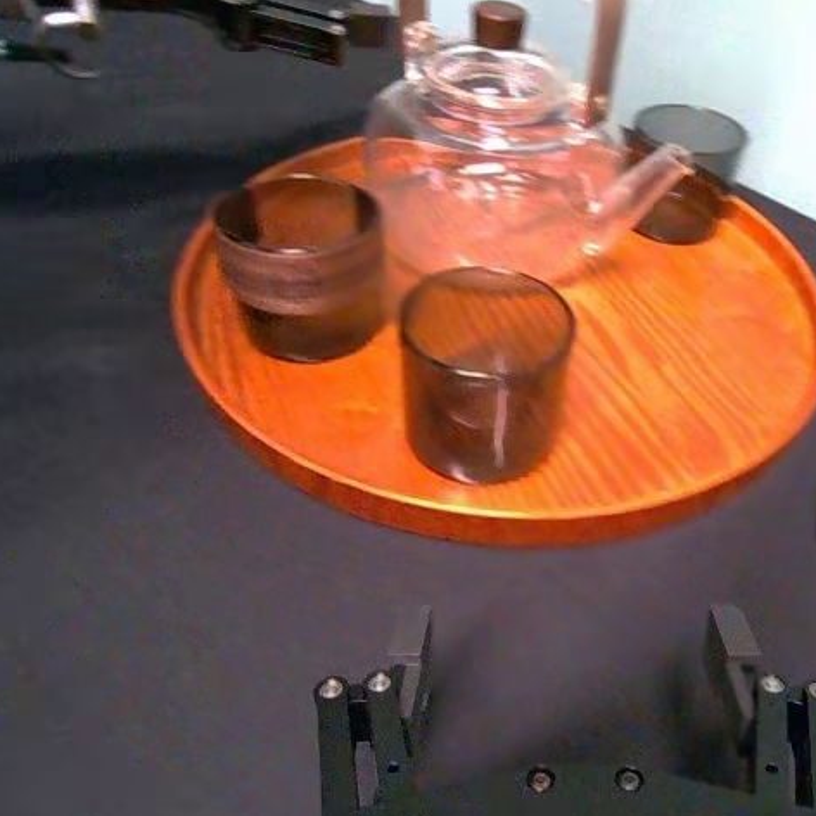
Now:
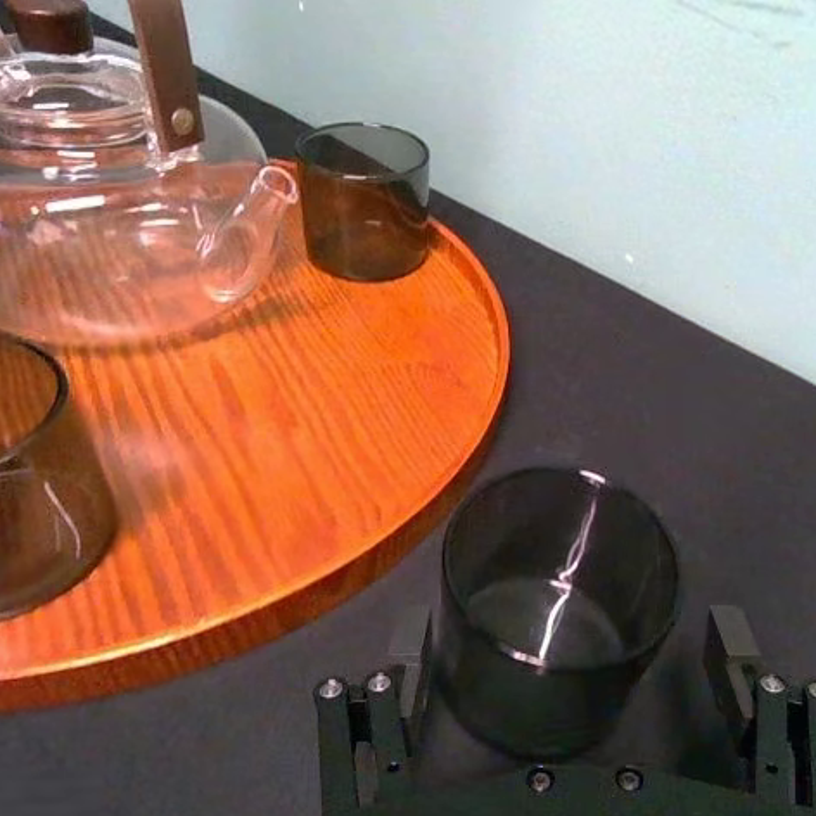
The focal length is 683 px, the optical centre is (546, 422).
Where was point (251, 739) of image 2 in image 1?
[704, 590]
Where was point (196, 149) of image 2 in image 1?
[595, 128]
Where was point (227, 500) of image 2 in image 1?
[629, 414]
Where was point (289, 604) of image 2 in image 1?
[717, 492]
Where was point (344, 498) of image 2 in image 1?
[720, 419]
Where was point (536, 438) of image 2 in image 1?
out of view
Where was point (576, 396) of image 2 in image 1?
out of view
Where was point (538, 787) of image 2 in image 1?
on the gripper
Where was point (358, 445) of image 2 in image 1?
[716, 378]
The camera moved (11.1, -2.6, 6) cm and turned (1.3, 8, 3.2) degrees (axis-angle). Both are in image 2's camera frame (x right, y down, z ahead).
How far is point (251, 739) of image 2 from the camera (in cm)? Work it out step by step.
Match in image 1: (704, 590)
Lens distortion: small
Without the rotation = (704, 590) rotated by (-1.3, -8, -3.2) degrees = (616, 596)
Parallax in x = 616 - 251 = 365 px
Pixels from centre = 616 - 546 = 70 px
Depth = (focal length * move right - pixels from centre * move ahead) / parallax = (683 * 11.1 - 70 * 6) / 365 = (7581.3 - 420) / 365 = 7161.3 / 365 = 19.6 cm
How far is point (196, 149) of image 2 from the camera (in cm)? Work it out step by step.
Match in image 1: (595, 128)
Lens distortion: small
Without the rotation = (595, 128) rotated by (-1.3, -8, -3.2) degrees = (484, 146)
Parallax in x = 484 - 196 = 288 px
Pixels from centre = 484 - 546 = -62 px
Depth = (focal length * move right - pixels from centre * move ahead) / parallax = (683 * 11.1 - (-62) * 6) / 288 = (7581.3 - (-372)) / 288 = 7953.3 / 288 = 27.6 cm
